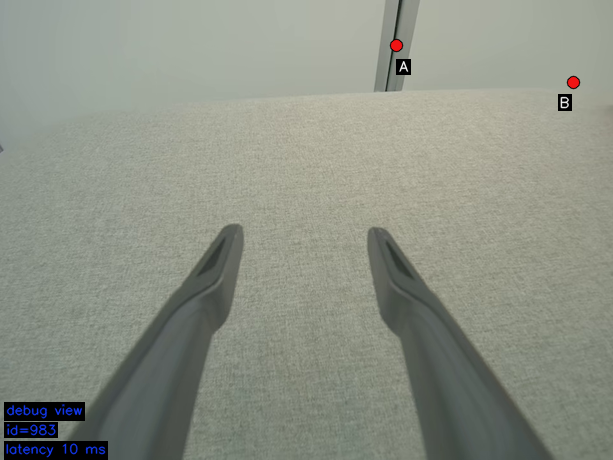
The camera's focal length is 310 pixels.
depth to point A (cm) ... 72
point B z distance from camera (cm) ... 81
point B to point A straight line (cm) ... 51
